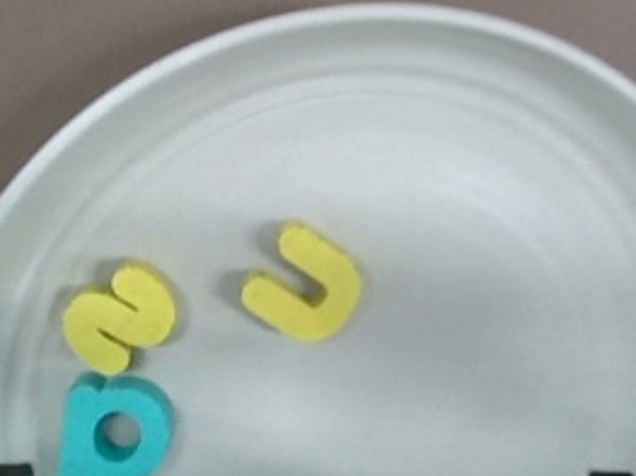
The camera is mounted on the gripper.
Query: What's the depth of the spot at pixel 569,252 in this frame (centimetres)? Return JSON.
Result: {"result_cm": 23.0}
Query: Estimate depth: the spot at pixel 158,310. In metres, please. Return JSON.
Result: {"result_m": 0.219}
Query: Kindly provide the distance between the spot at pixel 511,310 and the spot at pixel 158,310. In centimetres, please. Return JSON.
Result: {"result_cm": 8.6}
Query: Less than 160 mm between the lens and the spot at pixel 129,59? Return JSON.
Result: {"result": false}
